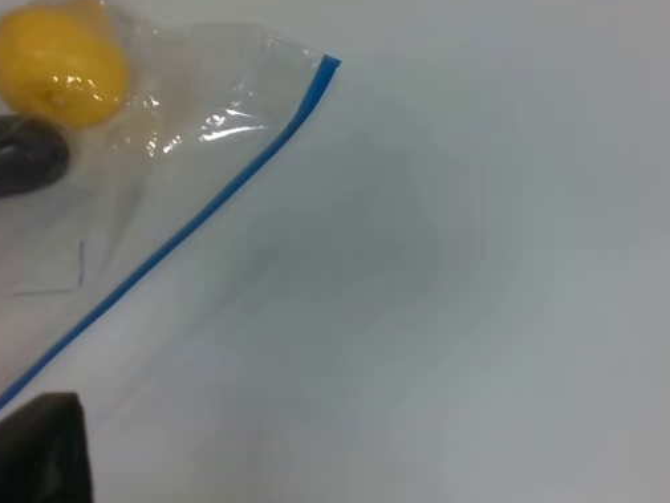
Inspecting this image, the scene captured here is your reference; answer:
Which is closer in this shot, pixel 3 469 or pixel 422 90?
pixel 3 469

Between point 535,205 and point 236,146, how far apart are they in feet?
0.61

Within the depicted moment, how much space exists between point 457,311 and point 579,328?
0.06 metres

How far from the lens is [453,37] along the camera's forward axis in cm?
55.8

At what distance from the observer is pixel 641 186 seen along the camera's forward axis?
47.4cm

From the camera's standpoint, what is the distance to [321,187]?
482 mm

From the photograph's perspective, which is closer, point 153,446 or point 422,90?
point 153,446

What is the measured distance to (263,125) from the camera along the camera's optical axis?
51.3cm

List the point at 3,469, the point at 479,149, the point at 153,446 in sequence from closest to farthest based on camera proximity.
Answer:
the point at 3,469
the point at 153,446
the point at 479,149

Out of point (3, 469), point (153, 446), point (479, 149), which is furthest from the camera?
point (479, 149)

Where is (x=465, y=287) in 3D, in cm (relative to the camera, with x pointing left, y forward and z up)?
(-7.1, 43.7, -2.0)

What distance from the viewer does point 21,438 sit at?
4.02 inches

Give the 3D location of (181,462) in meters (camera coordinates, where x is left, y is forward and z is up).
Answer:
(0.073, 0.385, -0.100)

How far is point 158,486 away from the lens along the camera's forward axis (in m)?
0.38

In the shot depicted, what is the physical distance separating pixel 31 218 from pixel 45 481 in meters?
0.40

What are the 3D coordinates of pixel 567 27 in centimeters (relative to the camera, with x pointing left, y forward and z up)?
(-16.4, 56.1, 15.8)

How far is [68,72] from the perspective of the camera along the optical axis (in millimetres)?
487

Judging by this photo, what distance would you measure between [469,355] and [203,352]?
0.452 ft

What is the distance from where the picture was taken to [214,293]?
440 mm

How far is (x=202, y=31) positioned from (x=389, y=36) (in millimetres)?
132

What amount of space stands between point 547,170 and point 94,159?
0.28 meters

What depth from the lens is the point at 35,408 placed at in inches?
4.41
